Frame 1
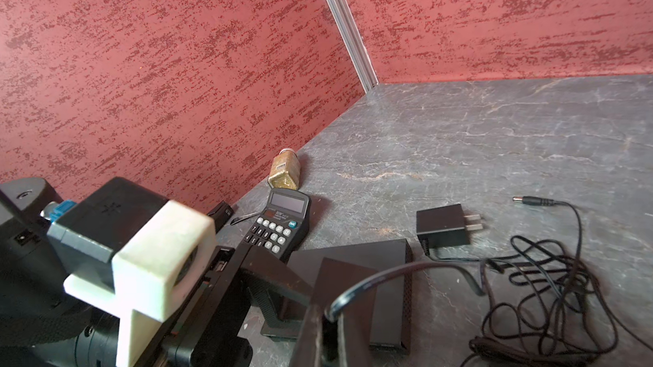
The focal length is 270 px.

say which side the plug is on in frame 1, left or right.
Right

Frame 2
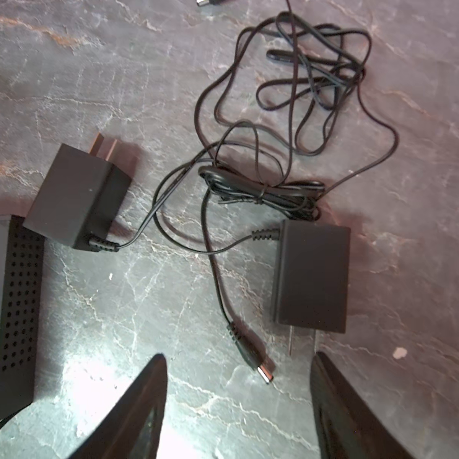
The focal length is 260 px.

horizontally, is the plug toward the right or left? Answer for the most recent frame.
Left

